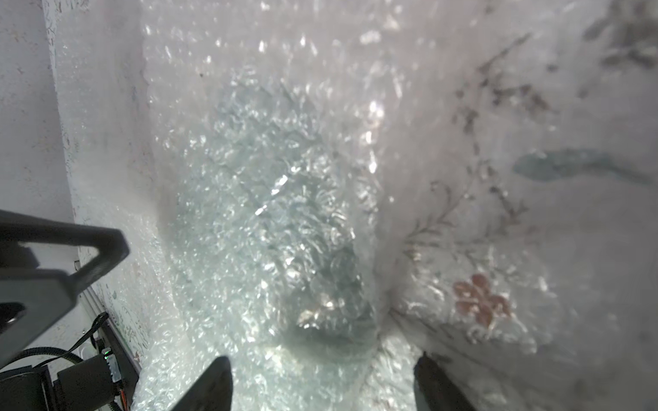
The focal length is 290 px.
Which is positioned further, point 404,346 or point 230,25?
point 230,25

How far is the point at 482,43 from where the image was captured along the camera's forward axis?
0.248 feet

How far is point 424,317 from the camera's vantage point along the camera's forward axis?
9.5cm

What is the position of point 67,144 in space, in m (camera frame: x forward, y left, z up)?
(0.475, 0.440, 0.095)

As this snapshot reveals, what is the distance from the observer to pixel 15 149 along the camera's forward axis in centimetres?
50.4

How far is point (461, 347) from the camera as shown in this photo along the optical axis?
8.8cm

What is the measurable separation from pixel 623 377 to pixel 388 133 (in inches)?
3.15

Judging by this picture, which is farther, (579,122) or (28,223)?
(28,223)

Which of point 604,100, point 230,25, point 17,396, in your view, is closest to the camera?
point 604,100

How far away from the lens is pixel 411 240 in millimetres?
95

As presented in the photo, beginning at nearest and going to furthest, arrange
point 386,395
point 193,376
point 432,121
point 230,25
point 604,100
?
point 604,100 < point 432,121 < point 386,395 < point 230,25 < point 193,376

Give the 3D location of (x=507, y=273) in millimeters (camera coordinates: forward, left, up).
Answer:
(78, -48, -17)

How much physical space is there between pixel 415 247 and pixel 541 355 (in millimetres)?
41

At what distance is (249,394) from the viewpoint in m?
0.163

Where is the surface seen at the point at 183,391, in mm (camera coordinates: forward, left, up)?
(227, 118, -141)

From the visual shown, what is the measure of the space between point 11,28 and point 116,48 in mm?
444

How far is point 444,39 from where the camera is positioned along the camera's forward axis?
81mm

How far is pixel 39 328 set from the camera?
0.110 metres

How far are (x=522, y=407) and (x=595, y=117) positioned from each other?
7.2cm

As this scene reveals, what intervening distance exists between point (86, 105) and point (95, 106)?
0.042m

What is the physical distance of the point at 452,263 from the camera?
0.087 m

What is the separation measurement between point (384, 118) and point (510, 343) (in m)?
0.071

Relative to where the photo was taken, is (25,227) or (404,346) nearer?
(404,346)
